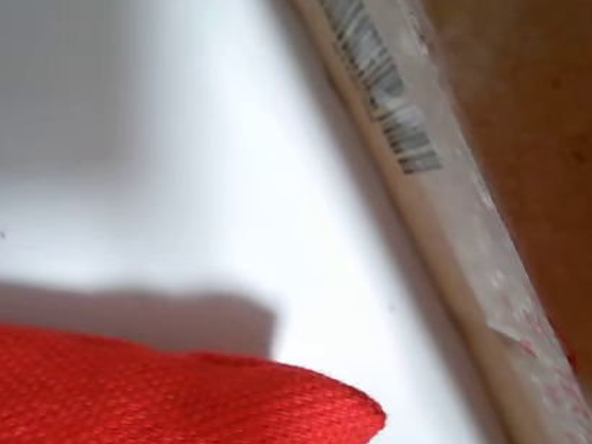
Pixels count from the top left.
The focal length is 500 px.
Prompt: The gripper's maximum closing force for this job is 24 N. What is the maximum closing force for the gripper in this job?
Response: The maximum closing force is 24 N.

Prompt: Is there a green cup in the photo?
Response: No, there is no green cup in view.

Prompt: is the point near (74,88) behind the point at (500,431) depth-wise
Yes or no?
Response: no

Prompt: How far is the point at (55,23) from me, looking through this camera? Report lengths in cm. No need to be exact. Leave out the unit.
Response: 8

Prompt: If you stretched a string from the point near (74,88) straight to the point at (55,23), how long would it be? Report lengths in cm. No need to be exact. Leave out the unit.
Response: 1

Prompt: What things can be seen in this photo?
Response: red fabric item, white surface, barcode, brown surface

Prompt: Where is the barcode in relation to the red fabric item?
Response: above and to the right of it

